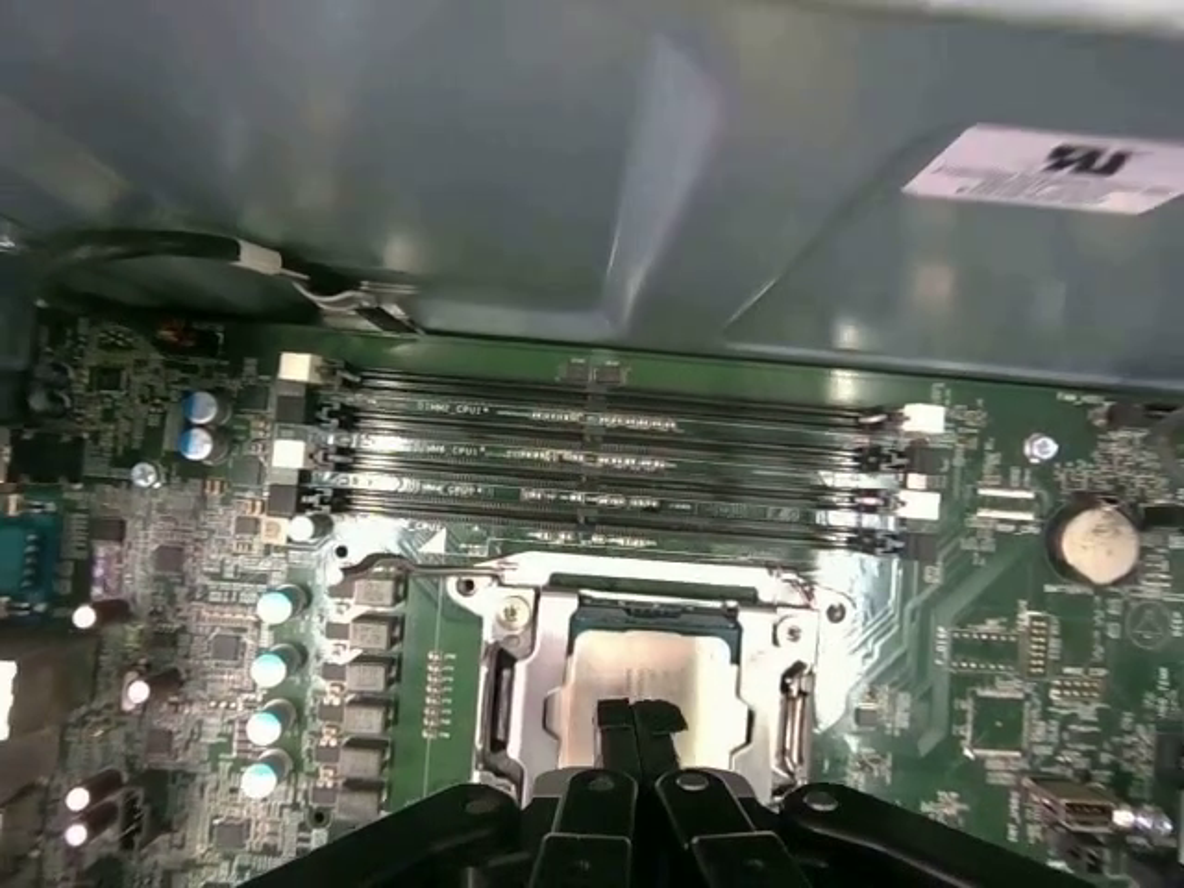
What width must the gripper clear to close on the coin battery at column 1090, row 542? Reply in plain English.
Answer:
23 millimeters
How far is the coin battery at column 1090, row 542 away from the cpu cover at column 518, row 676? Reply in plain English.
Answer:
I get 148 millimeters.
